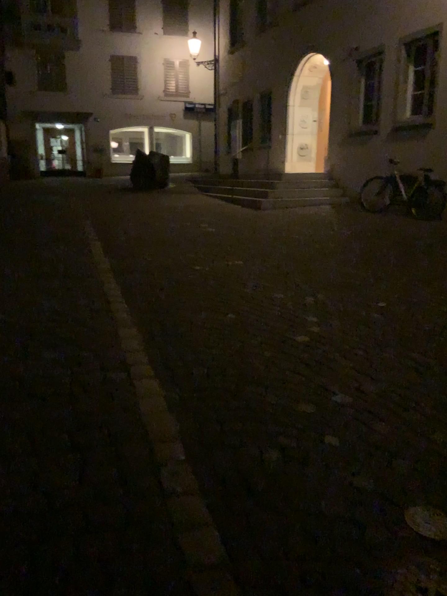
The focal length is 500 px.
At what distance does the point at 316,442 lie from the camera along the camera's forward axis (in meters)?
2.32

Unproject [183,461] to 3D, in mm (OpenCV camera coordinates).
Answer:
(-169, 740, 2168)

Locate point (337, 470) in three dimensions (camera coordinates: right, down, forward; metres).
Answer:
(0.49, 0.76, 2.12)

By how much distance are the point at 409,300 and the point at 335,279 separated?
0.82 metres

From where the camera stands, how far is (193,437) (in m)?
2.36

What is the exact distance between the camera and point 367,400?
269 centimetres

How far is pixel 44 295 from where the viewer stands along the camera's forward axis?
170 inches

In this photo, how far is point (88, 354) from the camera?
318 cm

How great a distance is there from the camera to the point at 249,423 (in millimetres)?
2465

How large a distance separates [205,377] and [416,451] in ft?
4.04

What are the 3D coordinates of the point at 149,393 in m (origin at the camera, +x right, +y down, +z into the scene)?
(-0.40, 0.56, 2.71)

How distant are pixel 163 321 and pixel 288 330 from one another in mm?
973

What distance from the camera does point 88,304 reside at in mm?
4133

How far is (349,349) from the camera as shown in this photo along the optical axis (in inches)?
132

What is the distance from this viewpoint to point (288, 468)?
83.8 inches
